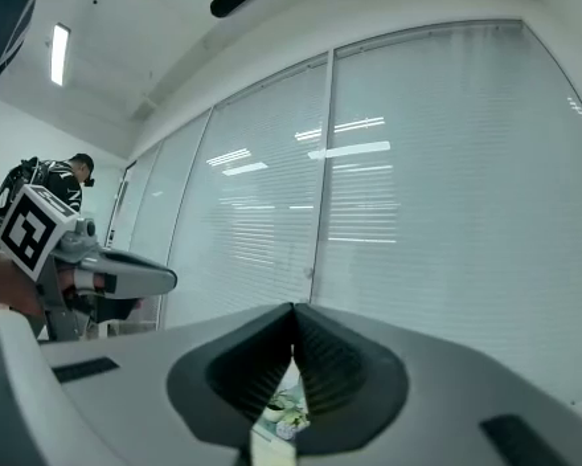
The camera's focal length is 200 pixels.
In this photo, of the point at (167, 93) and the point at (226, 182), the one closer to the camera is the point at (226, 182).
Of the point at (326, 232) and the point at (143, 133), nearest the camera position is the point at (326, 232).
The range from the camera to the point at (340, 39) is 87.1 cm.
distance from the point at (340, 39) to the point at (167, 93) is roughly 323.6 cm
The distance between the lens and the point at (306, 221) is 77.4 cm.
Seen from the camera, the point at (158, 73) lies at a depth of 210.4 cm.
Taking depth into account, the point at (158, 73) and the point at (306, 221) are 337.1 cm apart.
